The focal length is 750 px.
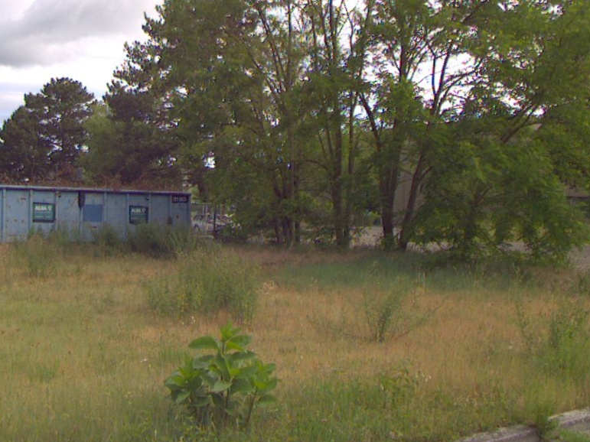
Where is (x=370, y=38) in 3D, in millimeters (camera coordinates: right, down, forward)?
(1487, -3590, 15956)

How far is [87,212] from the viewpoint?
19.6 metres

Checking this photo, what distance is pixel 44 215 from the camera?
1868 centimetres

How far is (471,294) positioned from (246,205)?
7830mm

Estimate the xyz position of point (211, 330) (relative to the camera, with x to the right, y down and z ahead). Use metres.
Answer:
(-0.99, 1.24, 8.88)

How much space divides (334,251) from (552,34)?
5.71m

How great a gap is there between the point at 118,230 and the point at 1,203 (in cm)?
350

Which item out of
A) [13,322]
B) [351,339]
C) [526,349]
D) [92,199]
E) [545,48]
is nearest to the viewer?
[526,349]

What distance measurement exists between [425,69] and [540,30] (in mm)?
5176

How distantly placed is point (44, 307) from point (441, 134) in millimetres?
8400

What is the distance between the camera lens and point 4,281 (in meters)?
12.3

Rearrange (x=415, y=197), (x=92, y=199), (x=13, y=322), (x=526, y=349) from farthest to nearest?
1. (x=92, y=199)
2. (x=415, y=197)
3. (x=13, y=322)
4. (x=526, y=349)

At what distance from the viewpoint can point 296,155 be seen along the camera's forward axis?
18483 millimetres

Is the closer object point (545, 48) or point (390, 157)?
point (545, 48)

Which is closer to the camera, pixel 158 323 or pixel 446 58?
pixel 158 323

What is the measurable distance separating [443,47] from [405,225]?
12.1ft

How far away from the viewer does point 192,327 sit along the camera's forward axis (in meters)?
8.89

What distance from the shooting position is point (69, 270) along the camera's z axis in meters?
14.1

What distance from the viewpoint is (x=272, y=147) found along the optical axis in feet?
64.1

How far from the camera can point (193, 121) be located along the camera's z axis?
61.1ft

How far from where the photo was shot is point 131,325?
345 inches

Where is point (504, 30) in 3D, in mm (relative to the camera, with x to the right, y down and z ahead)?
(3771, -3403, 14953)

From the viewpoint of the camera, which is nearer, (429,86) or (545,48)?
(545,48)
